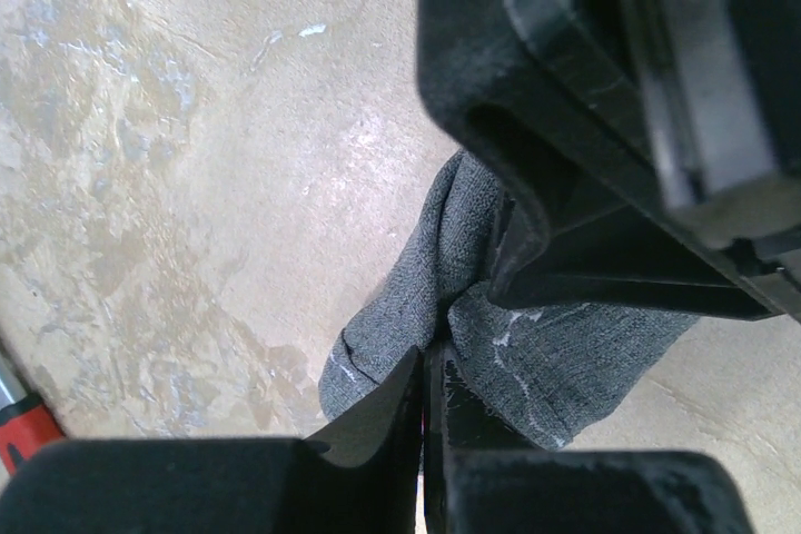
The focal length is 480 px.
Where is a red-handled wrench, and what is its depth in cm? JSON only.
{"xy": [16, 417], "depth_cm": 23.0}
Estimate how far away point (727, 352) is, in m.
0.162
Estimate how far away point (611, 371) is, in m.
0.152
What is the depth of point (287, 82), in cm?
16.4
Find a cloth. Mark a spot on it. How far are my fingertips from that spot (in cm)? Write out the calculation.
Where the fingertips would meet: at (432, 352), depth ≈ 14.8 cm
Cloth: at (553, 361), depth ≈ 15.0 cm
Ahead = object depth - fingertip depth = 15.0 - 14.8 = 0.2 cm
Right of the fingertips ≈ 3.8 cm
Down from the fingertips ≈ 0.3 cm
Straight-line distance = sqrt(ahead^2 + right^2 + down^2) = sqrt(0.2^2 + 3.8^2 + 0.3^2) = 3.8 cm
